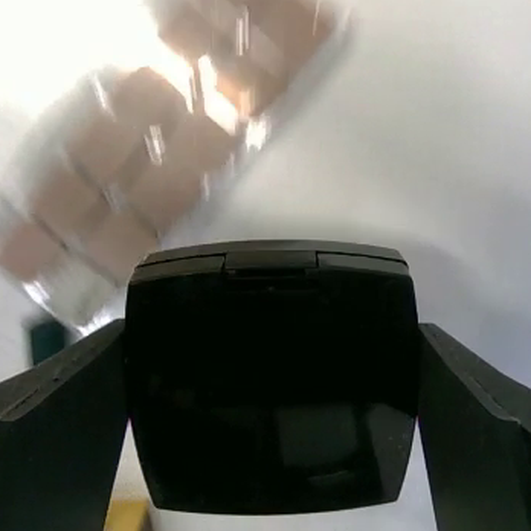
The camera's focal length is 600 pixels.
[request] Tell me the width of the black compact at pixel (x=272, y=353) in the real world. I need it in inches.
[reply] 2.6
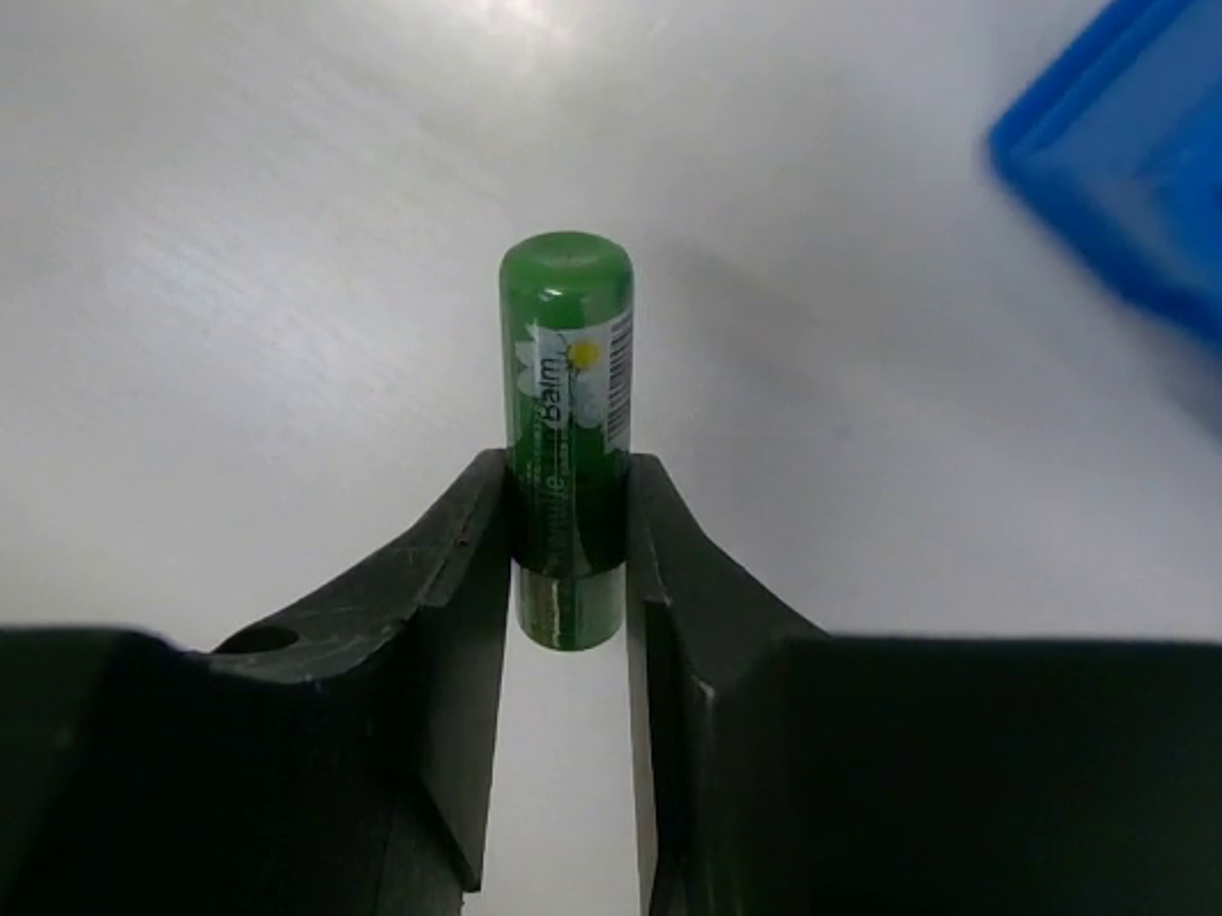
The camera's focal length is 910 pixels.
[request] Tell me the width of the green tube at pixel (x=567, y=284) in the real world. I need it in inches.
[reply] 0.7
